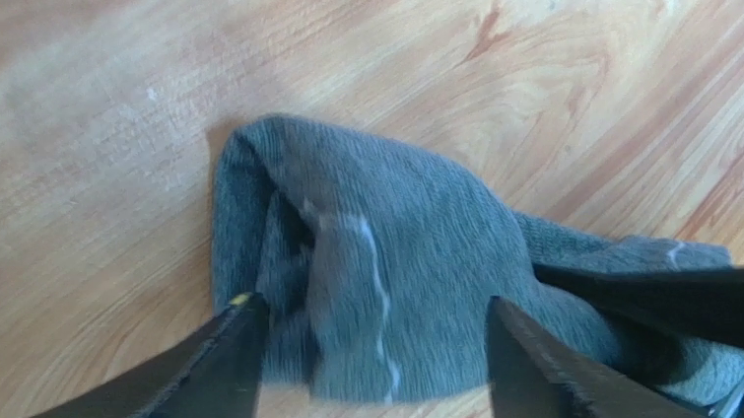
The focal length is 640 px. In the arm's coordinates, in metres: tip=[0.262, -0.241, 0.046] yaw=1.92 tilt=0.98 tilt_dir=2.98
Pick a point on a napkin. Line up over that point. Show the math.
Napkin: pixel (376, 271)
Going straight down, the gripper lands at: (361, 310)
Gap right in the picture ≈ 0.003 m
Gap up in the picture ≈ 0.009 m
Picture right, in the arm's axes = (cos(yaw), sin(yaw)) = (cos(1.92), sin(1.92)) = (-0.342, 0.940)
Picture up, in the arm's axes = (-sin(yaw), cos(yaw)) = (-0.940, -0.342)
Move = gap right × picture right + gap up × picture up = 0.003 × (-0.342, 0.940) + 0.009 × (-0.940, -0.342) = (-0.009, 0.000) m
Target = tip + move = (0.262, -0.241) + (-0.009, 0.000) = (0.253, -0.241) m
Distance to move = √((-0.009)² + 0.000²) = 0.009 m
Already lined up (within 0.02 m)? 0.009 < 0.02, so yes
